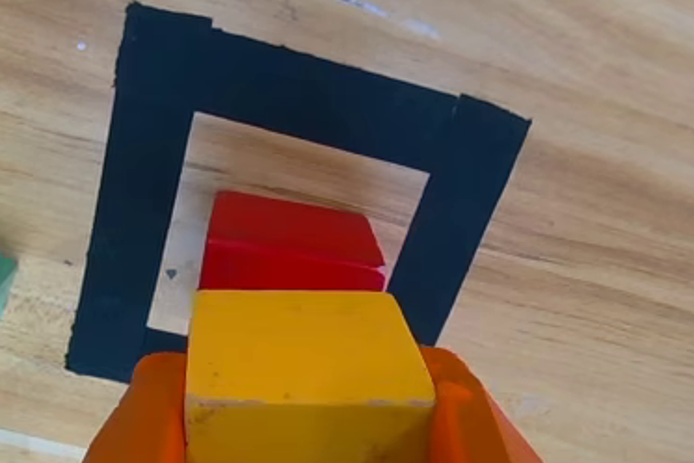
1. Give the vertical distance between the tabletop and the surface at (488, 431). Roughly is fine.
4 inches.
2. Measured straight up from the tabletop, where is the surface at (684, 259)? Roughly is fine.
0 inches.
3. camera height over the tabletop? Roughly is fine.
7 inches.
